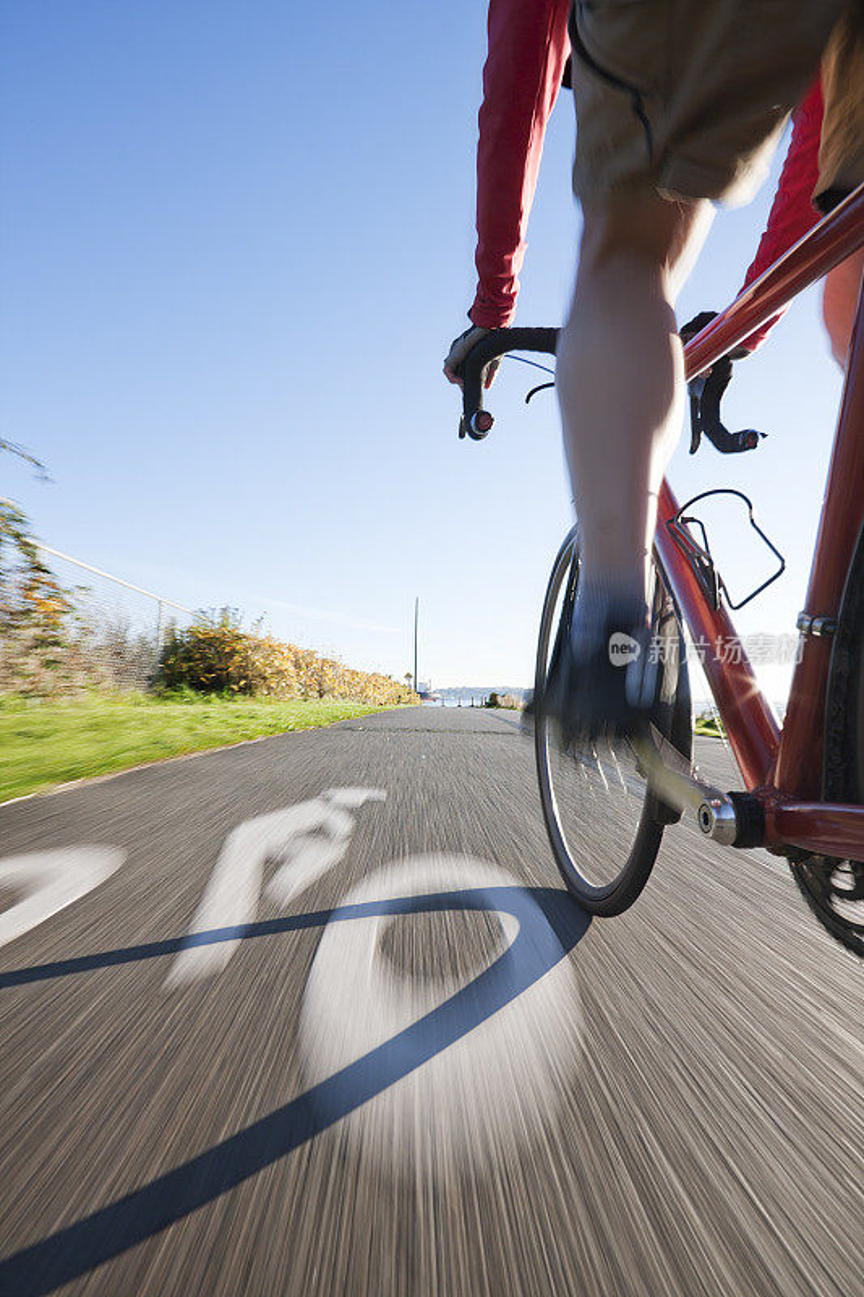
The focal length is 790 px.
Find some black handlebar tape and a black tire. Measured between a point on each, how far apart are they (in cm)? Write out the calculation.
Black handlebar tape: pixel (480, 363), depth ≈ 123.6 cm
Black tire: pixel (633, 790), depth ≈ 118.7 cm
Offset across the image ≈ 69.8 cm
Depth offset = 123.6 - 118.7 = 4.9 cm
Straight-line distance = √(offset across the image² + depth offset²) = √(69.8² + 4.9²) = 70.0 cm
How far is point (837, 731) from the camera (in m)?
0.886
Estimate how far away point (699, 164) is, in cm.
85.1
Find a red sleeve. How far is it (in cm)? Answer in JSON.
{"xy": [790, 201], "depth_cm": 118.3}
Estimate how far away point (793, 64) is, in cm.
79.1
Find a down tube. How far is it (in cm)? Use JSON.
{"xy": [720, 673], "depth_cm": 107.1}
